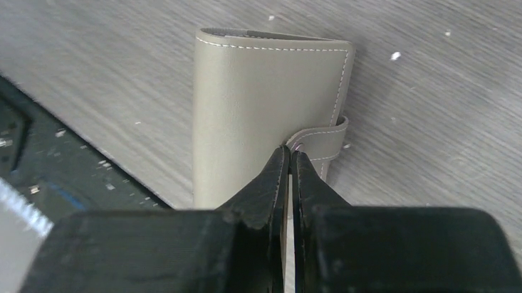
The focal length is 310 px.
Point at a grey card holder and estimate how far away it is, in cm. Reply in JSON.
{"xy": [272, 76], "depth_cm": 13.6}
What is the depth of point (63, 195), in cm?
29.0
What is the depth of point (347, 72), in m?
0.15
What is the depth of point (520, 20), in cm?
15.6
